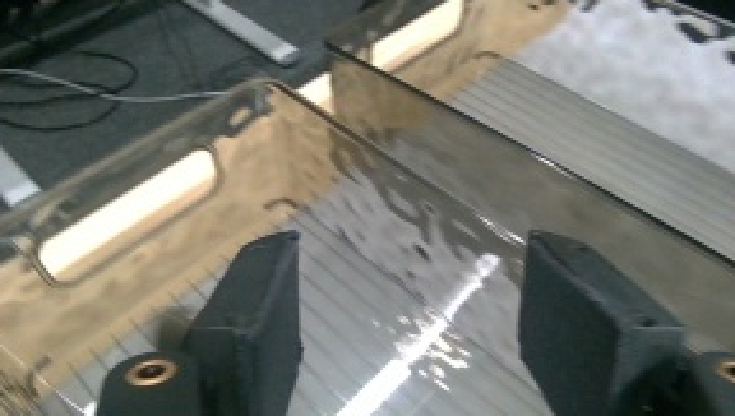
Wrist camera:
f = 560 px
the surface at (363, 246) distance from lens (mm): 270
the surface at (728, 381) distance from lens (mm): 64
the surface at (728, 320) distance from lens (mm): 190
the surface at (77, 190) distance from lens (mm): 209
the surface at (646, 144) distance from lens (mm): 329
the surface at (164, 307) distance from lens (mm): 252
